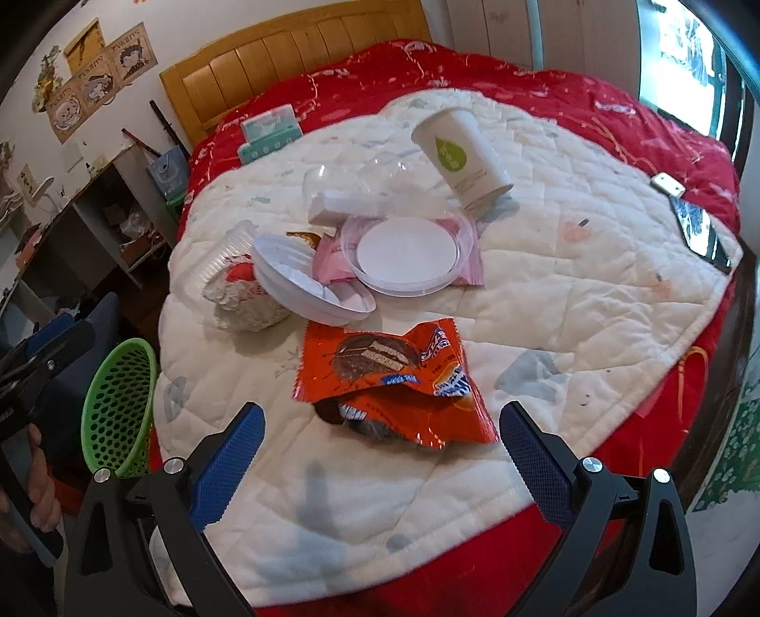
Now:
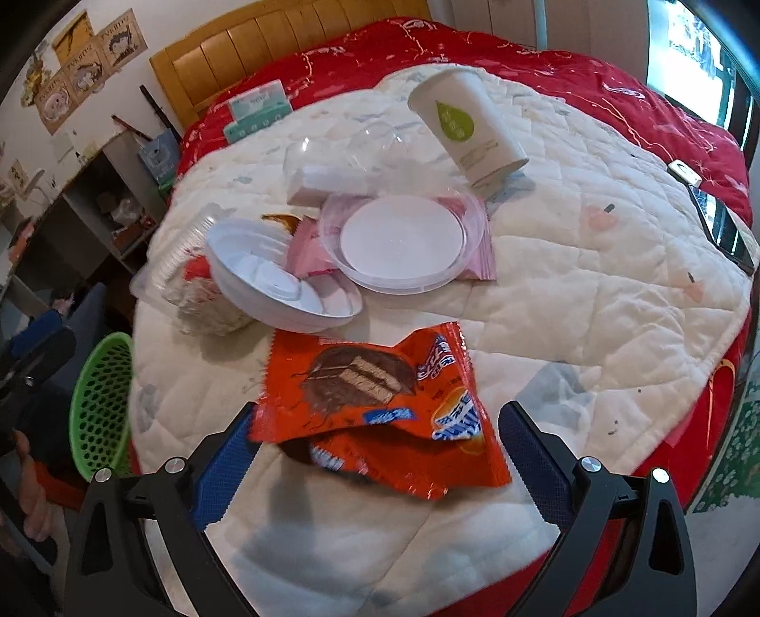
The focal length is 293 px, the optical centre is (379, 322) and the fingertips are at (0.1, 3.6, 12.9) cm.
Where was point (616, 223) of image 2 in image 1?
[590, 235]
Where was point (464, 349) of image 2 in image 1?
[457, 337]
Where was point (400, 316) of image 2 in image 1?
[406, 315]
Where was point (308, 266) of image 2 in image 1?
[330, 274]
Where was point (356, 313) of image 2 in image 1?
[371, 311]
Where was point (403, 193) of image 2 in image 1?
[406, 215]
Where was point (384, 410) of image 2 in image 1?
[397, 375]
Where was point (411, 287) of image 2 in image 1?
[415, 290]
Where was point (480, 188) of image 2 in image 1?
[472, 210]
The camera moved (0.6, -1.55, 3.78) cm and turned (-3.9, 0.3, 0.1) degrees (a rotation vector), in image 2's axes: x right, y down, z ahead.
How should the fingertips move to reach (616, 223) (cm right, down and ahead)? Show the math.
In image 1: (590, 235)
Lens distortion: too large to triangulate
Depth by eye ≈ 14.9 cm
Right of the camera ≈ 17.0 cm
Down from the camera ≈ -7.2 cm
From the fingertips = (right, down, depth) - fingertips = (17.0, -7.2, 14.9) - (0.1, 3.6, 12.9) = (16.9, -10.8, 2.0) cm
If I closed now, would that point be between the fingertips? no
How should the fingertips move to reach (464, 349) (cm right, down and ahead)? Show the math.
In image 1: (457, 337)
Lens distortion: small
Corrected for the turn = (457, 337) rotated by (3.9, -0.3, -0.1) degrees = (455, 317)
Shift in y = 317 - 349 = -32 px
Pixels from centre = 317 - 322 = -5 px
Depth = (focal length × move down - pixels from centre × move ahead) / shift = (293 × (-1.55) - (-5) × 3.78) / (-32) = (-454.15 - (-18.9)) / (-32) = -435.25 / (-32) = 13.6 cm
Right of the camera ≈ 4.1 cm
Down from the camera ≈ 1.3 cm
From the fingertips = (right, down, depth) - fingertips = (4.1, 1.3, 13.6) - (0.1, 3.6, 12.9) = (4.0, -2.3, 0.7) cm
If I closed now, would that point be between the fingertips? no
